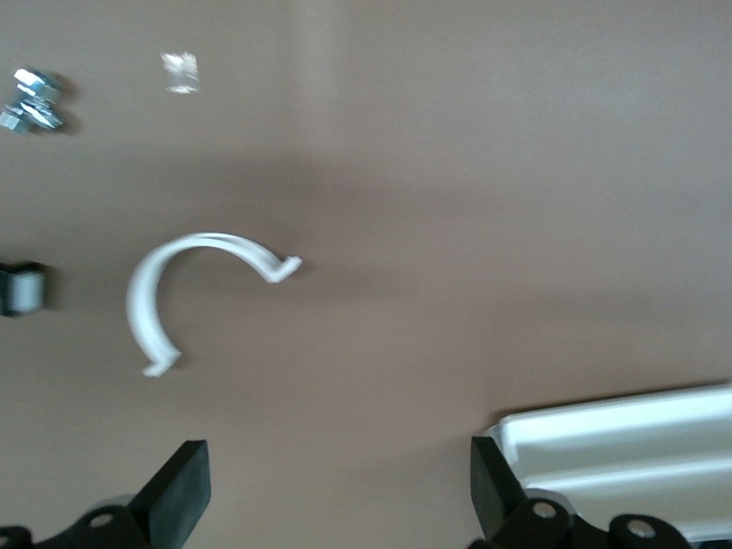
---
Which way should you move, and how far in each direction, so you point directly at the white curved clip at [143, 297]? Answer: 21.6cm to the left; 1.9cm up
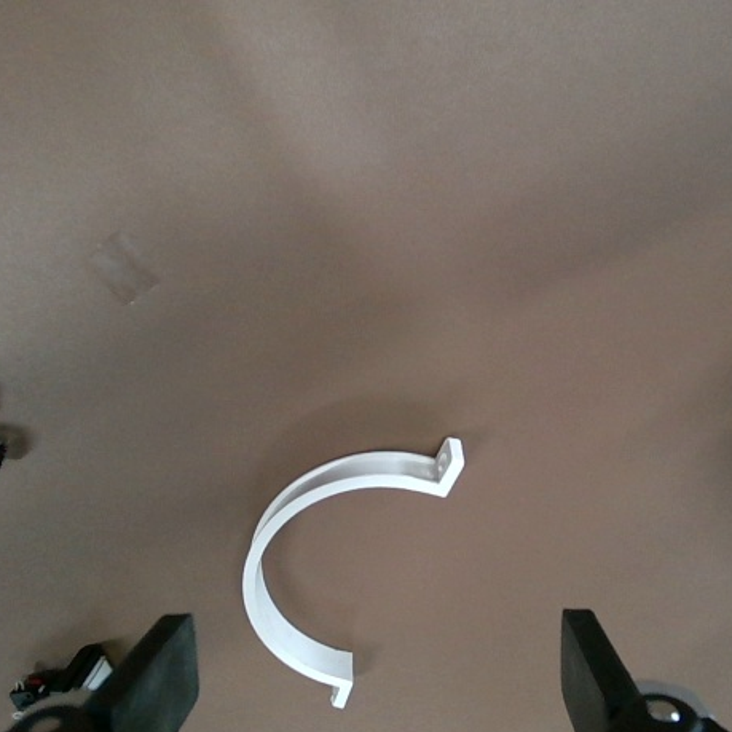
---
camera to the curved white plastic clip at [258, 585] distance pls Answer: 37.1cm
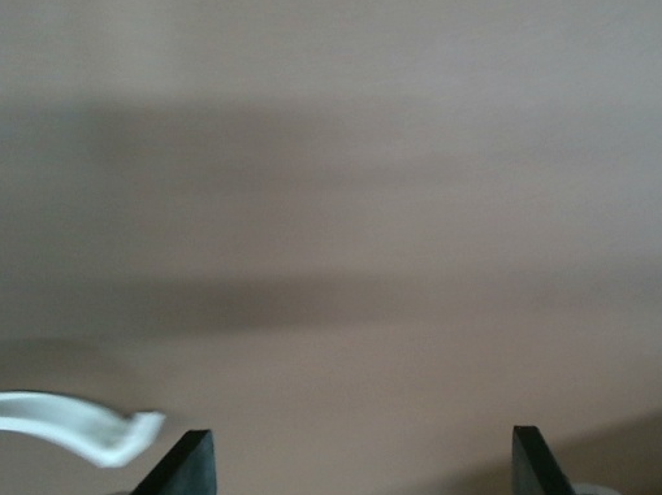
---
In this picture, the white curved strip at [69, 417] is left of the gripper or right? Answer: left
